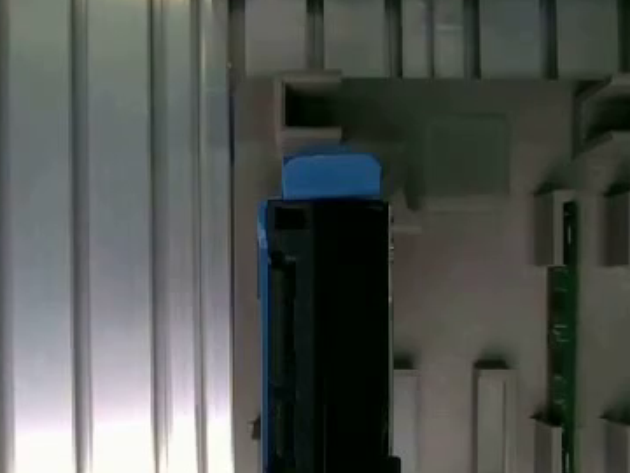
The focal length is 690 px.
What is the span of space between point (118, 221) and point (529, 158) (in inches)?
8.19

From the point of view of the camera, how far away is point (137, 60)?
1.162 feet

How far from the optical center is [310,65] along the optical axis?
0.359 metres

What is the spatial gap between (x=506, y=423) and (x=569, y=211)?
0.105 m

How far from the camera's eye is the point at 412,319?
1.124ft

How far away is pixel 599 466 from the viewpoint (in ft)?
1.111

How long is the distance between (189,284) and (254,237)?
0.041m

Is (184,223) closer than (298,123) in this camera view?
No

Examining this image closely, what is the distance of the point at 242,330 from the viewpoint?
33.8 cm

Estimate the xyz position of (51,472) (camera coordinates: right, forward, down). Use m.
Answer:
(-0.133, 0.334, 0.119)

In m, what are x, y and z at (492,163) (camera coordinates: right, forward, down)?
(0.052, 0.210, -0.021)

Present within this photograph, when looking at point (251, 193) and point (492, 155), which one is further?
point (251, 193)

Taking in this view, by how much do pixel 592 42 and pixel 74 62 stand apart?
26.4cm

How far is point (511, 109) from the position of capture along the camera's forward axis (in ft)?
1.170

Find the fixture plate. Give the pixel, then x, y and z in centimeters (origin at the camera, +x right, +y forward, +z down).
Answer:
(475, 328), at (7.9, 34.4, 4.6)

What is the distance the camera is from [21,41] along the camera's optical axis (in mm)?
352

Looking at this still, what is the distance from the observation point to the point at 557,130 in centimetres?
35.6

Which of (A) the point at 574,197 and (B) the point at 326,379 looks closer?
(B) the point at 326,379

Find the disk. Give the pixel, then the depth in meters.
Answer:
(326,400), 0.122 meters
